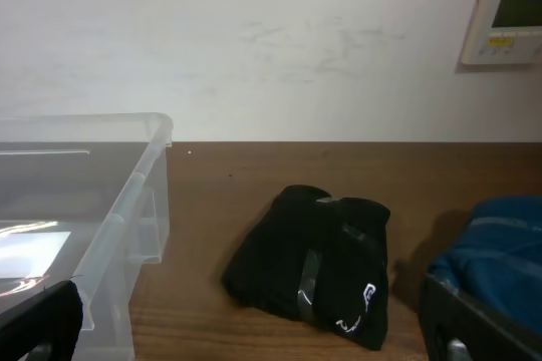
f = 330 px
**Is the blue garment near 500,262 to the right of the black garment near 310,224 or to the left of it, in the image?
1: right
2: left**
1

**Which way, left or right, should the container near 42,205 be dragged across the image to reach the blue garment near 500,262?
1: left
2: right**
2

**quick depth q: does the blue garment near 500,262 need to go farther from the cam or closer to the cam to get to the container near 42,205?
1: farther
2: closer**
1

